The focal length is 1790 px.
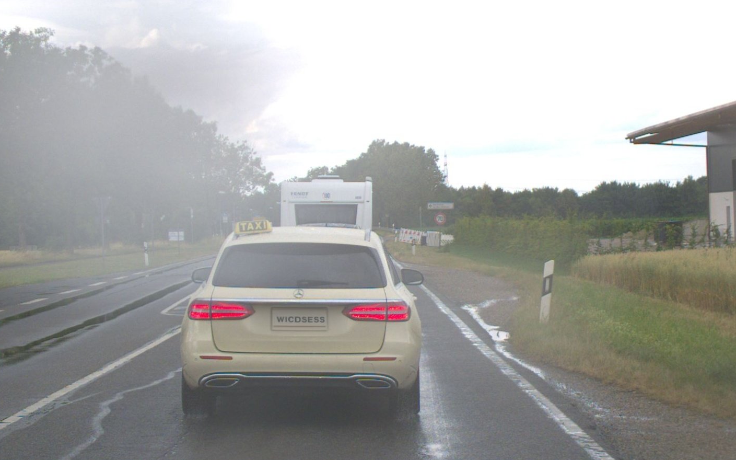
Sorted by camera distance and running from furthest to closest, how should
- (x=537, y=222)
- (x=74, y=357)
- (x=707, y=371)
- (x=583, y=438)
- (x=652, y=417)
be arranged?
(x=537, y=222) > (x=74, y=357) > (x=707, y=371) > (x=652, y=417) > (x=583, y=438)

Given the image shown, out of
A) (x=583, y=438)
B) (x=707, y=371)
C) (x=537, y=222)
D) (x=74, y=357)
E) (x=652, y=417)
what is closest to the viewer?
(x=583, y=438)

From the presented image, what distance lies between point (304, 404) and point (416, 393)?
2.74ft

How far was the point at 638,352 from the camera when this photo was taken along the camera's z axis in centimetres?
1870

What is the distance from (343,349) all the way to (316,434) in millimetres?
623

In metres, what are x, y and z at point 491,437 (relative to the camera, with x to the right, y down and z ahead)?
(0.86, 1.43, 12.41)

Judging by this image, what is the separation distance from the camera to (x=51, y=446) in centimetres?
1216

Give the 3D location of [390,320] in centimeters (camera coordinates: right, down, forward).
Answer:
(16, 64, 1276)

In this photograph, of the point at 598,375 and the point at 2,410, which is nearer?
the point at 2,410

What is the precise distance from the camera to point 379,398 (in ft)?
42.0

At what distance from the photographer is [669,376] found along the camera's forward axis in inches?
653

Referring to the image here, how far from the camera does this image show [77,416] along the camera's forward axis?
45.9ft

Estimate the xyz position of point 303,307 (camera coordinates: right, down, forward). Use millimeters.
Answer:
(-452, 532, 12457)

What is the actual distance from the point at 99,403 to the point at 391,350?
3252 mm

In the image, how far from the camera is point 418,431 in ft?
41.8

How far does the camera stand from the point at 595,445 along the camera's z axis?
1209 cm

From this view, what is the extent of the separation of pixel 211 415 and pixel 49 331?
13.2 meters

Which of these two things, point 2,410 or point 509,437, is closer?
point 509,437

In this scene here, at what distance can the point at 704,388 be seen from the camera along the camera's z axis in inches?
622

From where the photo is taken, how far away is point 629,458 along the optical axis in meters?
11.5

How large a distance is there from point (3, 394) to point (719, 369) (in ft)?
21.5

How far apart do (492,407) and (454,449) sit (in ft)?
7.19
